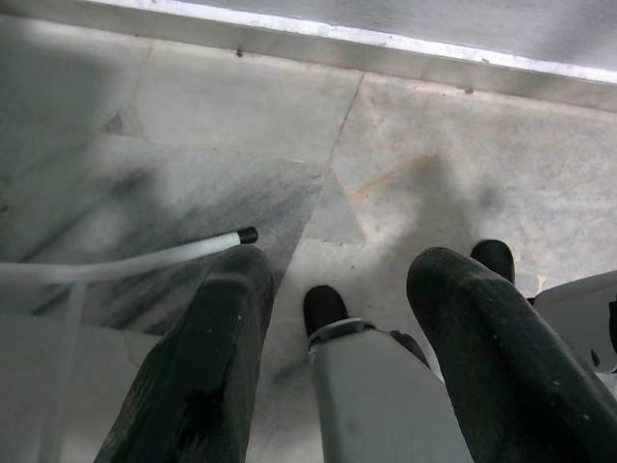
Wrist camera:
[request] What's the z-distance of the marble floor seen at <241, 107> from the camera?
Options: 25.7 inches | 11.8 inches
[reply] 25.7 inches
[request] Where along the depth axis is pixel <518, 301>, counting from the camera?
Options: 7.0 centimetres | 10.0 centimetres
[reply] 7.0 centimetres
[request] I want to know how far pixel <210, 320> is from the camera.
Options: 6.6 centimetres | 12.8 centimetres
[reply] 6.6 centimetres
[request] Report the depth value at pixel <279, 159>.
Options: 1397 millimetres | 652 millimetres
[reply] 652 millimetres
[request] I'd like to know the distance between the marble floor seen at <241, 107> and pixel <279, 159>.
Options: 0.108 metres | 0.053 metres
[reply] 0.108 metres
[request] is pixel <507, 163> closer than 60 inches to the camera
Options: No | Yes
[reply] Yes
